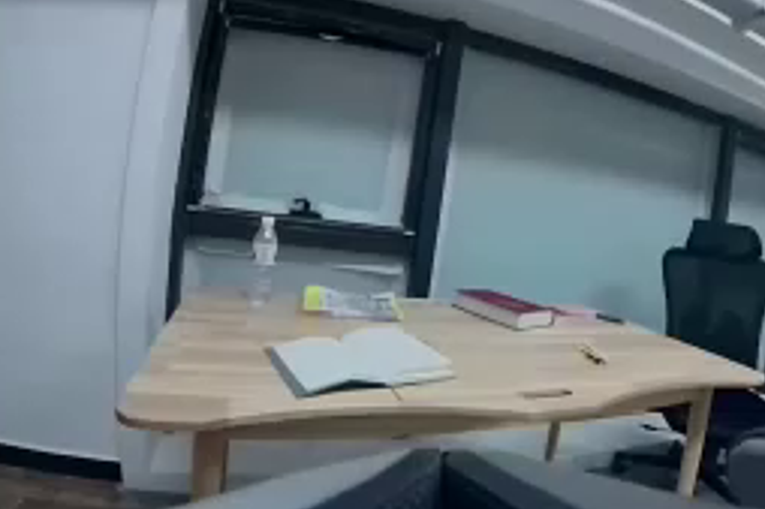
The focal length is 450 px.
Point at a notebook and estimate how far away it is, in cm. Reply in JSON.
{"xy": [359, 356], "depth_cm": 82.7}
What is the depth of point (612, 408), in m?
0.866
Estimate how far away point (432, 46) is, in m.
1.747
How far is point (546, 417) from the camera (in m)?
0.754
